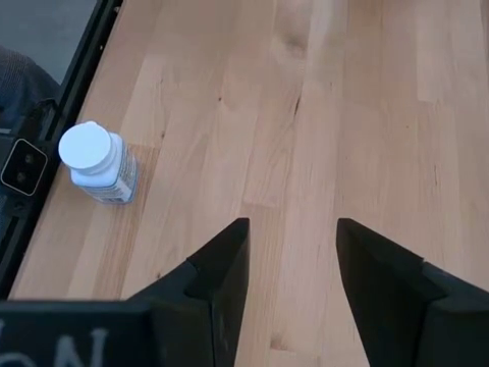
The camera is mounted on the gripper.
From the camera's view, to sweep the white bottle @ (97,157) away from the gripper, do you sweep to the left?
yes
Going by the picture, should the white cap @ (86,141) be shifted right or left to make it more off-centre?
left
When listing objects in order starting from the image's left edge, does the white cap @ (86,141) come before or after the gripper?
before
